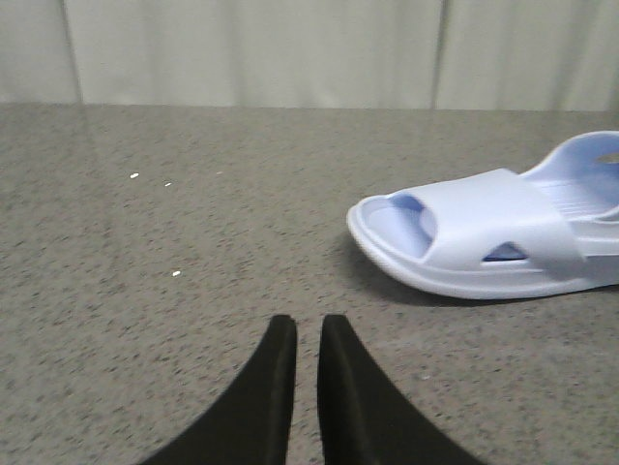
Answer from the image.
Could you estimate how far the spot at (309, 158) is from the camera? Use meters. Round it.
=> 0.48 m
Where in the image do you see the tabletop, and how far from the camera (in meters)?
=> (175, 321), 0.27 m
Any idea how far the spot at (427, 17) is from the spot at (308, 16)? Use meters. Round it.
=> 0.14 m
